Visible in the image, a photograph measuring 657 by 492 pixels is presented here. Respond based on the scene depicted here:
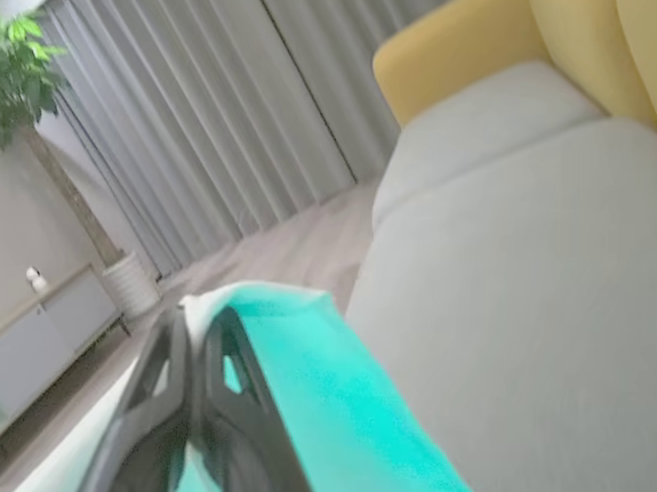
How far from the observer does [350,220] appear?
9.939 feet

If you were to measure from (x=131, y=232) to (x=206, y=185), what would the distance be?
2.304 ft

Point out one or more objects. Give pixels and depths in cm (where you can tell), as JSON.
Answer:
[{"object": "seat", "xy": [626, 323], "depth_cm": 62.9}, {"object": "garment", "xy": [362, 438]}]

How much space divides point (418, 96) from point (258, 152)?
1.417 metres

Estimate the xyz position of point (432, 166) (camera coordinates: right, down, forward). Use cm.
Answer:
(26.8, -21.4, 163.9)

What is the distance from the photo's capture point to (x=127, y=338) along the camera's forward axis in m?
3.075

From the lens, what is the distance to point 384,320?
897 mm

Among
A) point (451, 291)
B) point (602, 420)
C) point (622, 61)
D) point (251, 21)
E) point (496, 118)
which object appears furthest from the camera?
point (251, 21)

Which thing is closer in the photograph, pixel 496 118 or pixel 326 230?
pixel 496 118

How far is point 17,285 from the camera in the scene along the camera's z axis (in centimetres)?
290.8

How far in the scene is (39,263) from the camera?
312.4 cm

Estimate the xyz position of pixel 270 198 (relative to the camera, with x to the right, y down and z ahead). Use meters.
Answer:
(-0.404, -0.333, 3.912)

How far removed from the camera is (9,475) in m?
2.011

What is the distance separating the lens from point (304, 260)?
2.768 meters

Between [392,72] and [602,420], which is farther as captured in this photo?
[392,72]

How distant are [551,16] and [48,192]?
2937mm

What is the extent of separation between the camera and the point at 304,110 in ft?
12.037

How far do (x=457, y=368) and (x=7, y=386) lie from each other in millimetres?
2238
